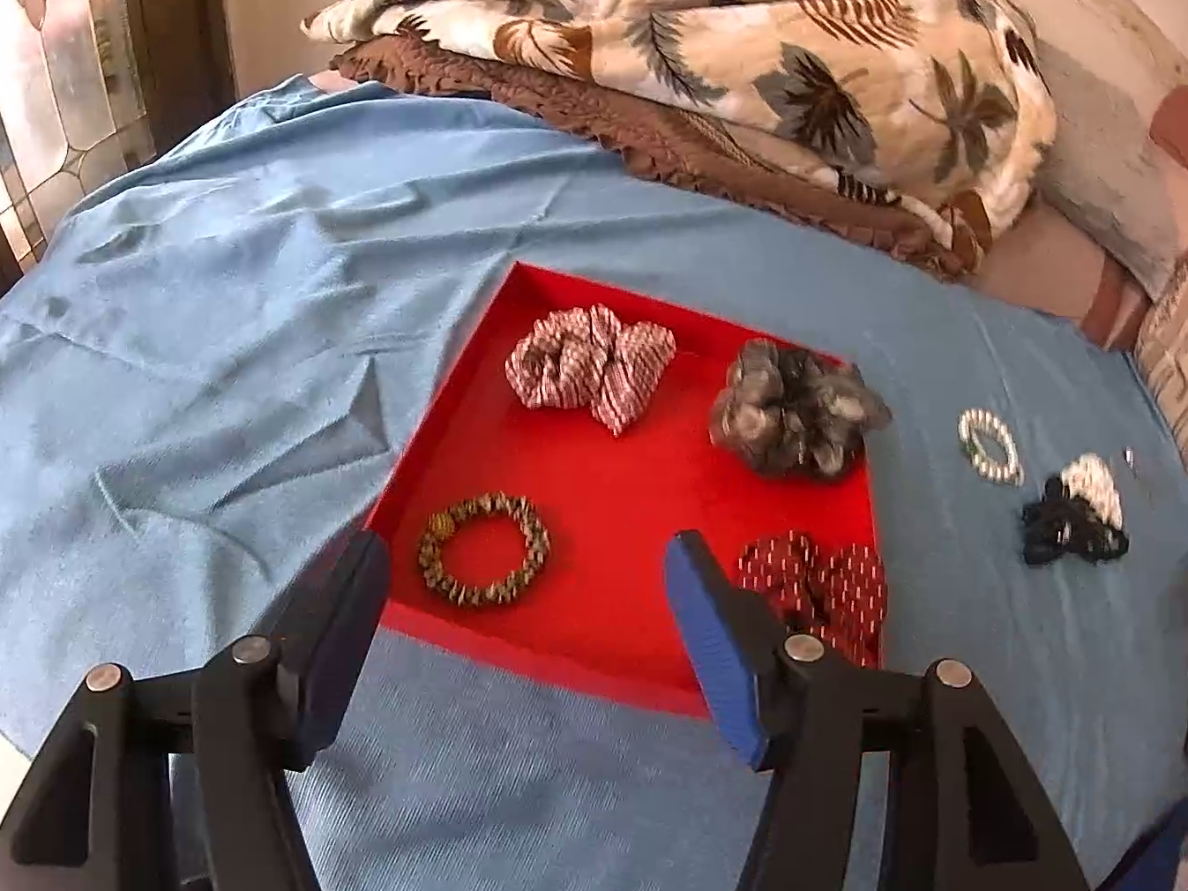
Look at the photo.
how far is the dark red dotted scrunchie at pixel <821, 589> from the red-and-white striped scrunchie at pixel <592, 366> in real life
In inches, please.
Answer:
roughly 6.6in
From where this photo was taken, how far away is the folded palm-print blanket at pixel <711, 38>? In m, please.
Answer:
Its depth is about 0.442m.
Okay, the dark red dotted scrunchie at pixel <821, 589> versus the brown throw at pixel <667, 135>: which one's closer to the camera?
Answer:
The dark red dotted scrunchie is the nearer one.
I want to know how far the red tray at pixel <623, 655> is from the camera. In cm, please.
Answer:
About 21.6cm.
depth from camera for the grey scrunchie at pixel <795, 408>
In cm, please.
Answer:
I'd say 27.4cm.
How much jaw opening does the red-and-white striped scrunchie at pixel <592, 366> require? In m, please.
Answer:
Roughly 0.083m.
